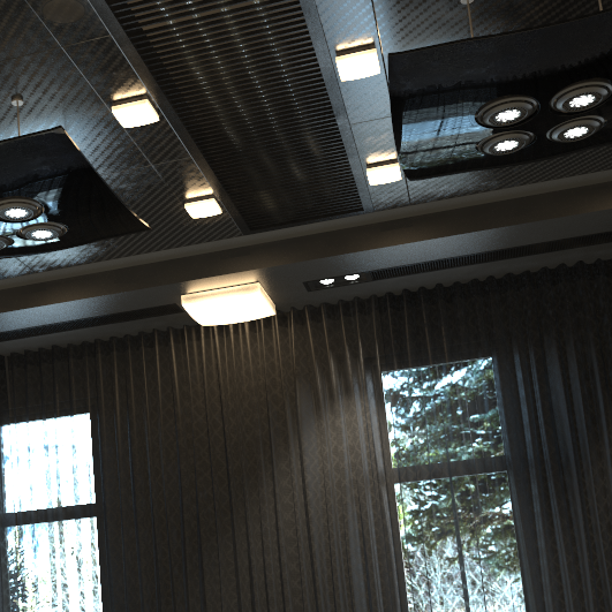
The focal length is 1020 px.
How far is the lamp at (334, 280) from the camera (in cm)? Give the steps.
Opposite edges: (305, 286), (372, 276)
Physical size ≈ 42.4 cm
Apparent size = √((372 - 305)² + (286 - 276)²) = 68 px
Depth = focal length · physical size / apparent size = 1020 · 42.4 / 68 = 636.0 cm
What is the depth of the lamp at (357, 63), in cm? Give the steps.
Opposite edges: (337, 68), (378, 59)
Physical size ≈ 17.1 cm
Apparent size = √((378 - 337)² + (68 - 59)²) = 42 px
Depth = focal length · physical size / apparent size = 1020 · 17.1 / 42 = 415.3 cm
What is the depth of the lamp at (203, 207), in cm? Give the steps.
Opposite edges: (186, 210), (220, 204)
Physical size ≈ 18.3 cm
Apparent size = √((220 - 186)² + (210 - 204)²) = 35 px
Depth = focal length · physical size / apparent size = 1020 · 18.3 / 35 = 533.3 cm
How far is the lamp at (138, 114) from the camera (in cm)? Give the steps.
Opposite edges: (115, 118), (154, 107)
Physical size ≈ 17.3 cm
Apparent size = √((154 - 115)² + (118 - 107)²) = 41 px
Depth = focal length · physical size / apparent size = 1020 · 17.3 / 41 = 430.4 cm
